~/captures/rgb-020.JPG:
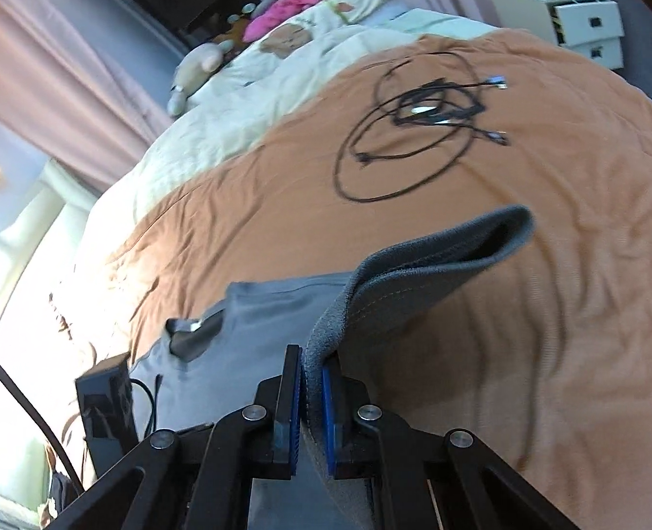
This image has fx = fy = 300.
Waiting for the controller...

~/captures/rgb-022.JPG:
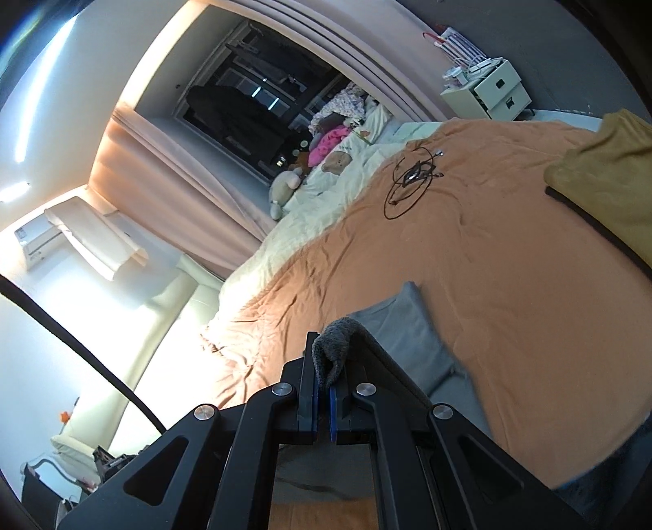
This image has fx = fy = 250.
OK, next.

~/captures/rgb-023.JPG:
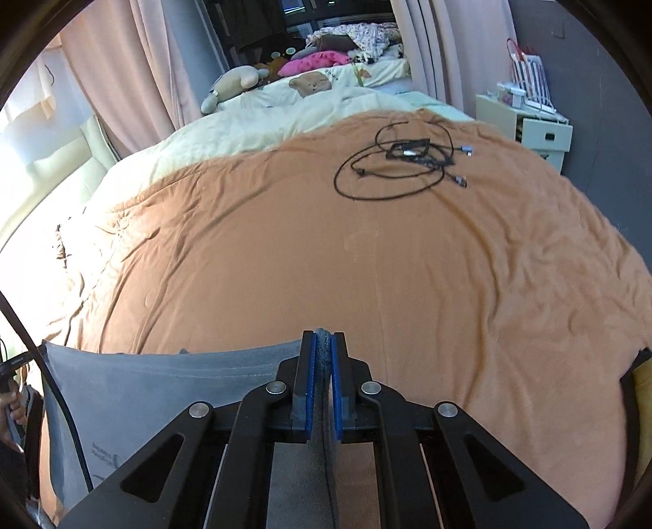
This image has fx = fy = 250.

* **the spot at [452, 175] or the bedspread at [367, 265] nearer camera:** the bedspread at [367, 265]
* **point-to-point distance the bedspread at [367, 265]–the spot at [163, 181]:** 663 mm
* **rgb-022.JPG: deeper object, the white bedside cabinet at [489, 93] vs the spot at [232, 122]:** the spot at [232, 122]
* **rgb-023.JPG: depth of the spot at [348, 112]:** 570 mm
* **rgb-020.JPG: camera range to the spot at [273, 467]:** 66 mm
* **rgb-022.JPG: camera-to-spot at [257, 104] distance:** 1844 mm
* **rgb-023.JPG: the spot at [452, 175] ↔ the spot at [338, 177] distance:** 197 mm
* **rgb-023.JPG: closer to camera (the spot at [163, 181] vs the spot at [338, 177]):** the spot at [338, 177]
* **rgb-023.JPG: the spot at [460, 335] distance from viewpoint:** 217 mm
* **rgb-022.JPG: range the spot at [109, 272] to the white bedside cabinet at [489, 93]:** 2404 mm
